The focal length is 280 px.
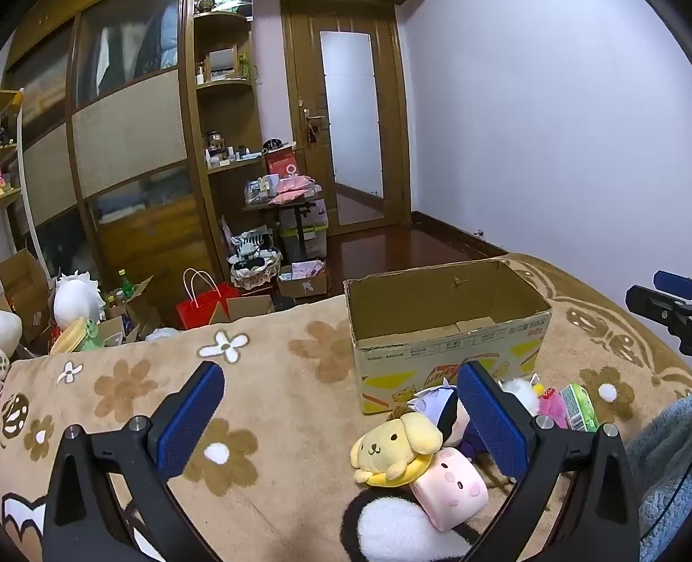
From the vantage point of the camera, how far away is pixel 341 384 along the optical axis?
1.151 feet

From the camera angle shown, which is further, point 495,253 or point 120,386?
point 495,253

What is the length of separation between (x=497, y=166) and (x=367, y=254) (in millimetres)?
1018

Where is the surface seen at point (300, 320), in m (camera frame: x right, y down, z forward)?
(-0.081, 0.070, 0.484)

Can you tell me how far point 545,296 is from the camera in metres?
0.45

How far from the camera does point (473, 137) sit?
1.42 metres

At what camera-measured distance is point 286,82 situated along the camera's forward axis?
1505 millimetres

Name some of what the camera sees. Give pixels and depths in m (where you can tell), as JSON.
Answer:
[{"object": "pink pig cushion", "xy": [452, 488], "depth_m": 0.168}, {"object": "black-and-white plush", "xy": [403, 533]}, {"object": "yellow dog plush", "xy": [396, 448], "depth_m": 0.193}]

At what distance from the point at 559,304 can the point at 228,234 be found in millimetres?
1475

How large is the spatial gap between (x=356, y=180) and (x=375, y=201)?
0.25 m

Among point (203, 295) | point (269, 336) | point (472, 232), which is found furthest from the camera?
point (472, 232)

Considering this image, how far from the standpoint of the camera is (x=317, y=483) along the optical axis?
22.7 centimetres

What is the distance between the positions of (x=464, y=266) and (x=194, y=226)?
1.30 metres

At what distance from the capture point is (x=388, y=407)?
0.30 m

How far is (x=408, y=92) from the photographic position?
5.935ft

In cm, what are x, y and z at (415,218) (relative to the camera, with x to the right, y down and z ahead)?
(60.3, -54.0, 230.9)

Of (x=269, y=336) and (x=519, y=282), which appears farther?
(x=269, y=336)

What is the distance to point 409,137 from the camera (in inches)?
80.28
